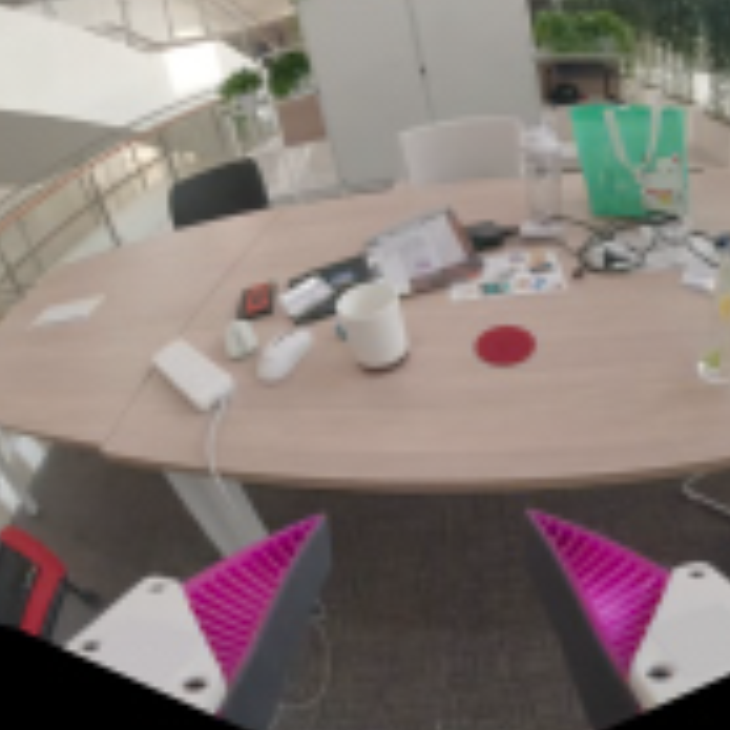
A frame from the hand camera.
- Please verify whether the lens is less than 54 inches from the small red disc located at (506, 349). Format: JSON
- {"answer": true}
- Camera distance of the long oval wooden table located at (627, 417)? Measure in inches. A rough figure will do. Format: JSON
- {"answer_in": 20}
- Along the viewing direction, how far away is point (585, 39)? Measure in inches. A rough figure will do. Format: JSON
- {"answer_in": 91}
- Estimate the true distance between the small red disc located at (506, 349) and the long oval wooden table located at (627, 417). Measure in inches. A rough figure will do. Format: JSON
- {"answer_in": 8}
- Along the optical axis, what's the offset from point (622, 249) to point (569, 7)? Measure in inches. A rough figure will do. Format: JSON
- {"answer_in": 134}
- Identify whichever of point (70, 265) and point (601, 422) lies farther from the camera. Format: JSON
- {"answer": "point (70, 265)"}
